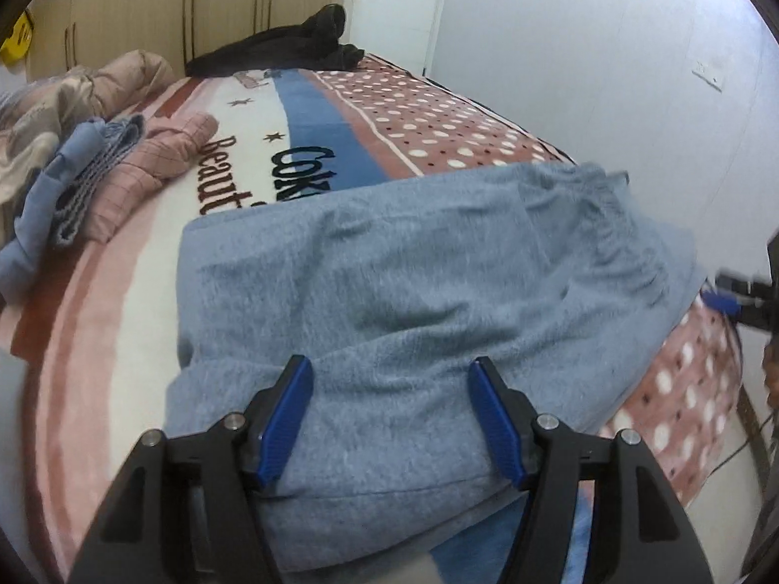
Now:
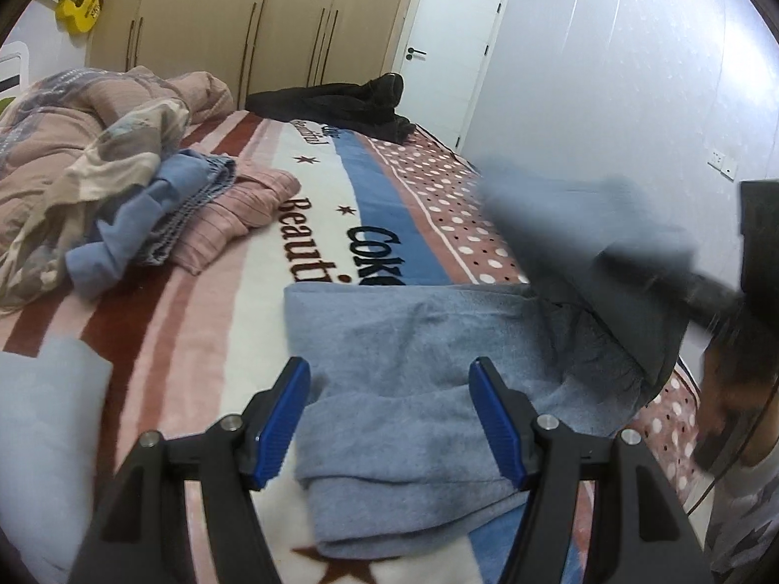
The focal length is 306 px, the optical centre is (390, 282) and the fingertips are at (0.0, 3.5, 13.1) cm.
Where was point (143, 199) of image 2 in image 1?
[41, 180]
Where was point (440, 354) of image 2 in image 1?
[357, 282]
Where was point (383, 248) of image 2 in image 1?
[312, 166]
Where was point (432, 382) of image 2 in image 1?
[351, 325]
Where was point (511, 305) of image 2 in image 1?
[476, 194]
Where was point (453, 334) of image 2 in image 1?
[378, 248]
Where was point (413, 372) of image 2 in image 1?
[321, 314]
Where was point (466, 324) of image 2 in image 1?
[400, 229]
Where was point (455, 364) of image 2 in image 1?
[381, 296]
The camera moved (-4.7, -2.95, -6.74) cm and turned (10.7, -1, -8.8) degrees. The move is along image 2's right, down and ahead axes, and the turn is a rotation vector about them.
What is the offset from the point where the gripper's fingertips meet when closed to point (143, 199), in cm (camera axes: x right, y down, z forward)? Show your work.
In image 1: (41, 180)
Lens distortion: too large to triangulate
Estimated depth ≈ 19.2 cm
Right of the camera ≈ -21.4 cm
Down from the camera ≈ -7.2 cm
Offset = (right, down, depth) − fingertips = (-21.4, -7.2, 19.2) − (0.0, 3.5, 13.1) = (-21.4, -10.7, 6.1) cm
If I closed now, would that point be between the fingertips? no
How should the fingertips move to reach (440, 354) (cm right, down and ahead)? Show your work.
In image 1: (357, 282)
Lens distortion: small
Without the rotation = (357, 282) rotated by (-10.7, 1, 8.8) degrees = (358, 335)
Parallax in x = 358 − 440 = -82 px
Pixels from centre = 358 − 390 = -32 px
Depth = (focal length × move right − pixels from centre × move ahead) ÷ parallax = (306 × (-4.7) − (-32) × (-6.74)) ÷ (-82) = (-1438.2 − 215.68) ÷ (-82) = -1653.88 ÷ (-82) = 20.2 cm
Right of the camera ≈ 3.4 cm
Down from the camera ≈ 4.9 cm
Offset = (right, down, depth) − fingertips = (3.4, 4.9, 20.2) − (0.0, 3.5, 13.1) = (3.4, 1.4, 7.1) cm
If I closed now, would that point be between the fingertips? no
